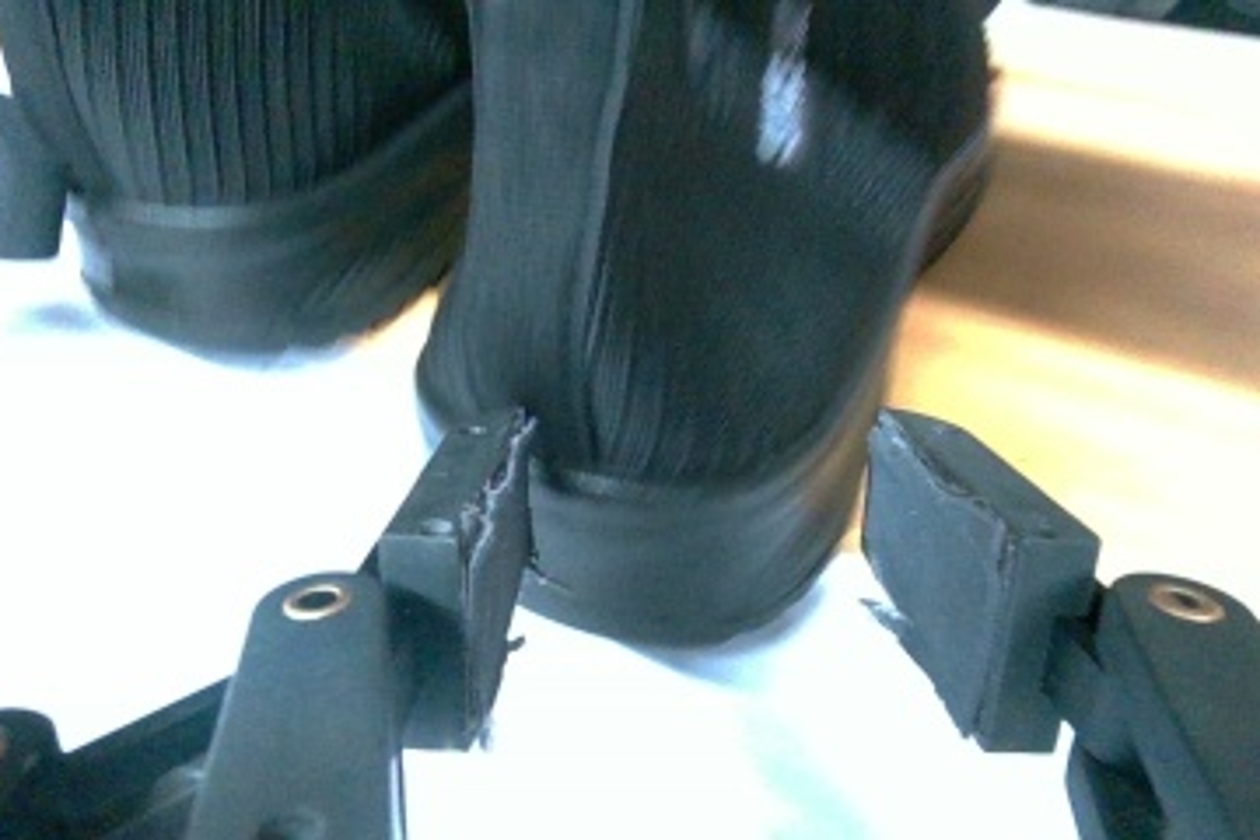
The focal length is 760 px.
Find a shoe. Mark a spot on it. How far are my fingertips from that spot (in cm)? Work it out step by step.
Where the fingertips would meet: pixel (692, 478), depth ≈ 11.2 cm
Shoe: pixel (729, 145), depth ≈ 11.2 cm
Ahead = object depth − fingertip depth = 11.2 − 11.2 = 0.0 cm
Right of the fingertips ≈ 0.6 cm
Down from the fingertips ≈ -4.9 cm
Total distance = √(ahead² + right² + down²) = √(0.0² + 0.6² + (-4.9)²) = 4.9 cm
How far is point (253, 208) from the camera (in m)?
0.169
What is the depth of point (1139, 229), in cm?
21.3
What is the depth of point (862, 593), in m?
0.153
